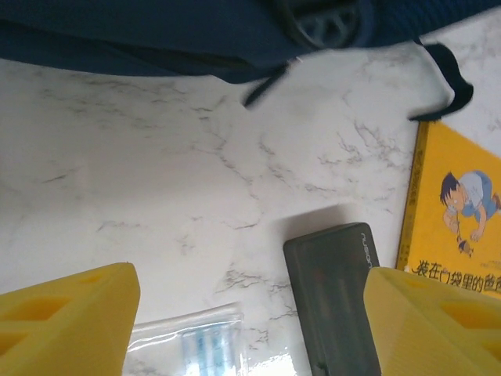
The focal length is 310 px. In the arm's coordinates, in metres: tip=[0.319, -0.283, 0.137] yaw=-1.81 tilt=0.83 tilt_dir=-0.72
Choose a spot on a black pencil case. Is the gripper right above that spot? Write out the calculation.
Black pencil case: pixel (333, 301)
Spot straight below the gripper: (170, 284)
Gap right in the picture: about 0.110 m
Gap up in the picture: about -0.012 m
Picture right, in the arm's axes = (cos(yaw), sin(yaw)) = (cos(-1.81), sin(-1.81)) = (-0.237, -0.972)
Picture up, in the arm's axes = (-sin(yaw), cos(yaw)) = (0.972, -0.237)
Move = gap right * picture right + gap up * picture up = 0.110 * (-0.237, -0.972) + (-0.012) * (0.972, -0.237) = (-0.038, -0.104) m
Target = tip + move = (0.319, -0.283) + (-0.038, -0.104) = (0.281, -0.387) m
Length of the move = sqrt((-0.038)^2 + (-0.104)^2) = 0.111 m
Lined up (within 0.02 m)? 0.111 >= 0.02, so no
